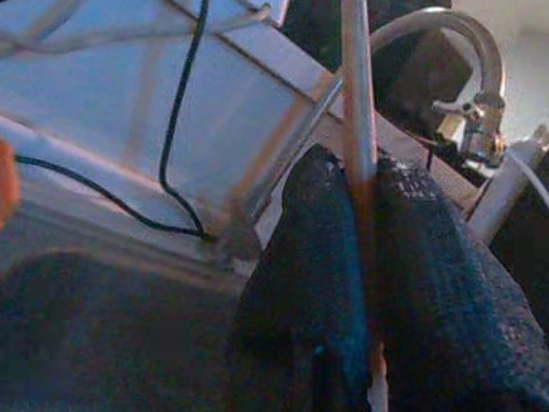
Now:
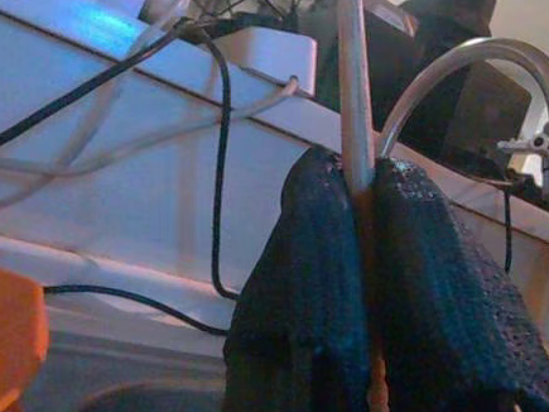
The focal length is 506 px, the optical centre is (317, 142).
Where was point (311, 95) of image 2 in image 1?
[278, 25]
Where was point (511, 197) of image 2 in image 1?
[434, 157]
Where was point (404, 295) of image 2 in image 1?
on the gripper
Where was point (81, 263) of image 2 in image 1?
[32, 137]
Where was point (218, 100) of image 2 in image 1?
[194, 12]
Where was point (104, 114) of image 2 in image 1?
[79, 0]
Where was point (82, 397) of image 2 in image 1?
[28, 251]
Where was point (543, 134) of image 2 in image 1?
[471, 102]
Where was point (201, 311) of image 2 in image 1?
[141, 203]
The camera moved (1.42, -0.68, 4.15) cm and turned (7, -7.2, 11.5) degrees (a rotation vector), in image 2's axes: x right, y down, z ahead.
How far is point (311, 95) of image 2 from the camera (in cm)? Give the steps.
In image 1: (278, 25)
Lens distortion: small
Corrected for the turn = (278, 25) rotated by (-7, 7.2, -11.5) degrees = (326, 92)
Disparity in x = 326 - 311 = 15 px
Pixels from centre = 326 - 317 = 9 px
Depth = (focal length · move right - pixels from centre · move ahead) / disparity = (506 · 1.42 - 9 · 4.15) / 15 = (718.52 - 37.35) / 15 = 681.17 / 15 = 45.4 cm
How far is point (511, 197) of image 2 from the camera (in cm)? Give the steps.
In image 1: (434, 157)
Lens distortion: small
Corrected for the turn = (434, 157) rotated by (-7, 7.2, -11.5) degrees = (511, 189)
Disparity in y = 189 - 197 = -8 px, too small to triangulate
Estimated depth ≈ 61.2 cm
